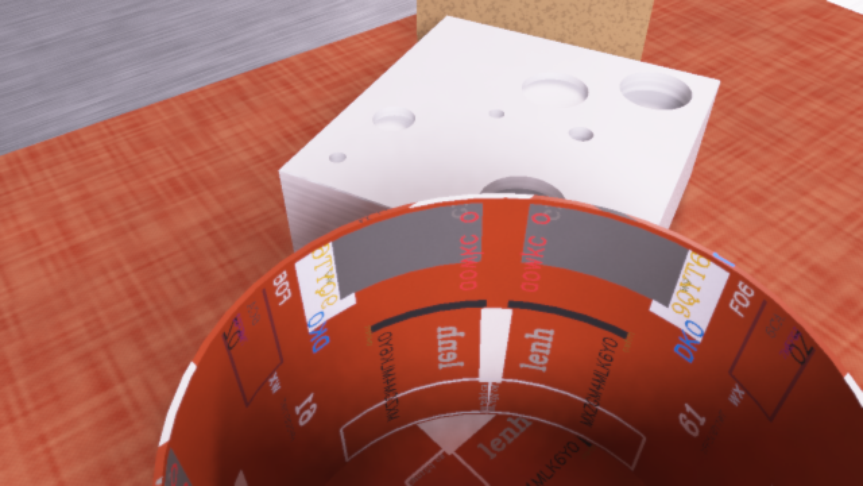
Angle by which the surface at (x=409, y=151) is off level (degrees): 0
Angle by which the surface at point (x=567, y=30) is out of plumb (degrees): 0
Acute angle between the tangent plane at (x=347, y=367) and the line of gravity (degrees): 2
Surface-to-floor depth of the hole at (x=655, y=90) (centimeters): 0.8
